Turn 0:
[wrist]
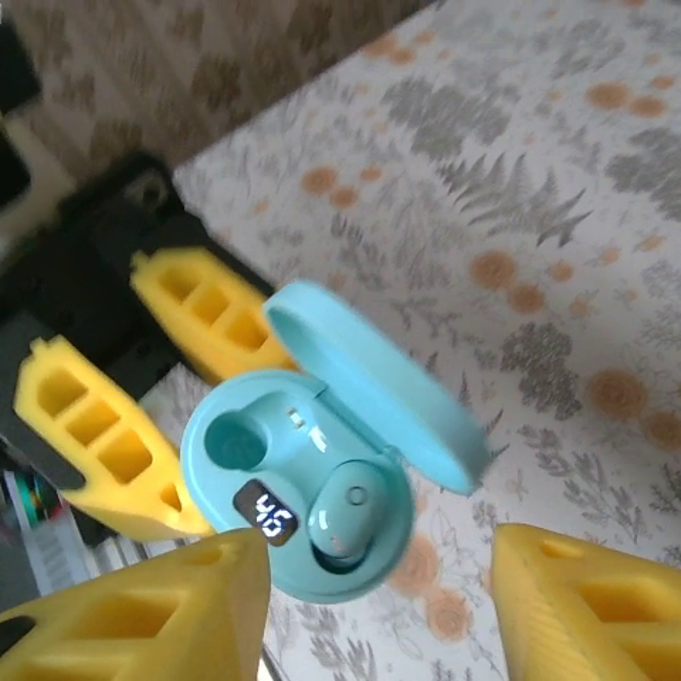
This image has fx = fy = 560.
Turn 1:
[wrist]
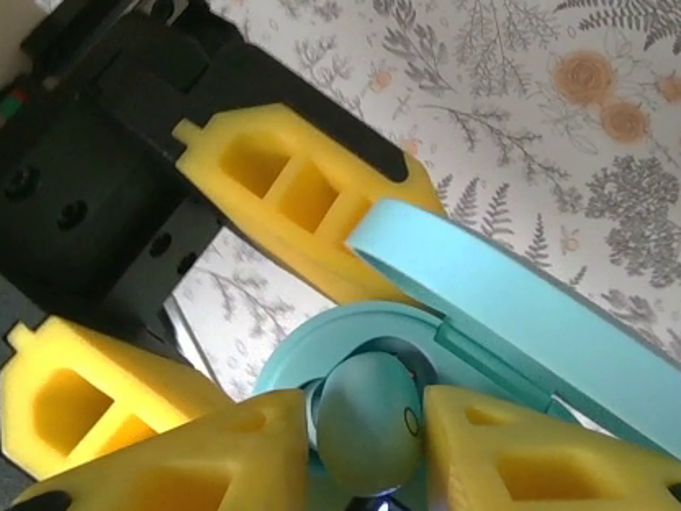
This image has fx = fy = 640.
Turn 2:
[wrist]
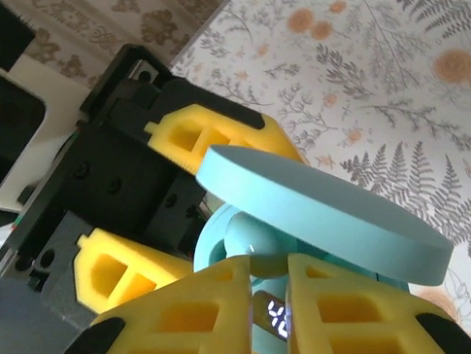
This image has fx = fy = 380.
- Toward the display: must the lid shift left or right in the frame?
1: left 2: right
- 1
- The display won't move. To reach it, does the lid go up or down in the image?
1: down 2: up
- 1
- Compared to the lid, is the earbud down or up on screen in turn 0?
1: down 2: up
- 1
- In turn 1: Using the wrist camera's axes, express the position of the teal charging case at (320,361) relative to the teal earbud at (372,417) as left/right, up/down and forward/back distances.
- left by 0.3 inches, up by 0.2 inches, forward by 0.5 inches
